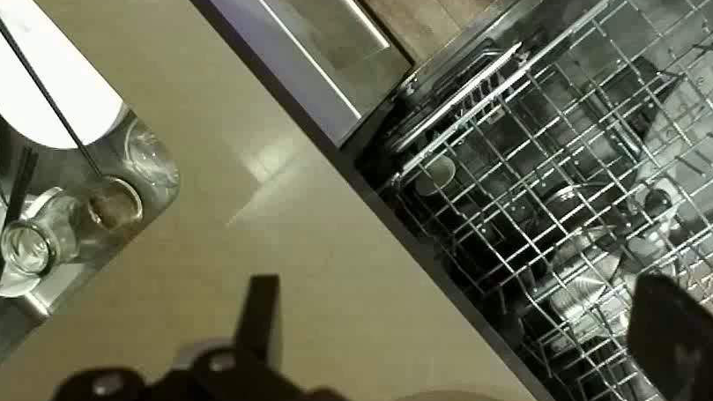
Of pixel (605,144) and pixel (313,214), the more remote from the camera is pixel (605,144).
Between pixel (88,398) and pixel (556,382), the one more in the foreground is pixel (88,398).
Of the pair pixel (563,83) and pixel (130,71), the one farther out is pixel (563,83).
